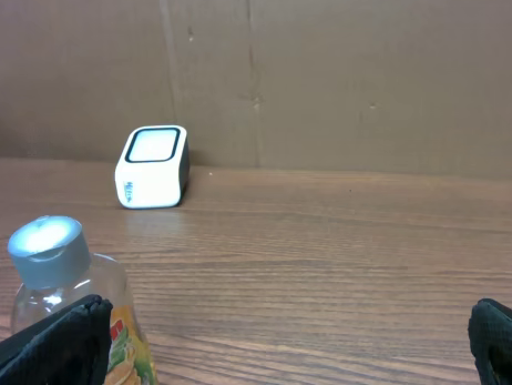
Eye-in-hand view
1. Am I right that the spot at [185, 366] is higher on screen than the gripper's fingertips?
no
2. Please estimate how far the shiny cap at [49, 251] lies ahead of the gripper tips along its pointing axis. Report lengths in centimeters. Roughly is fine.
approx. 7 cm
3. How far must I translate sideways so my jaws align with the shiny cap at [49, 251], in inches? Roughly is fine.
left: 5 in
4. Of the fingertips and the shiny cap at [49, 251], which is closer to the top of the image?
the shiny cap at [49, 251]
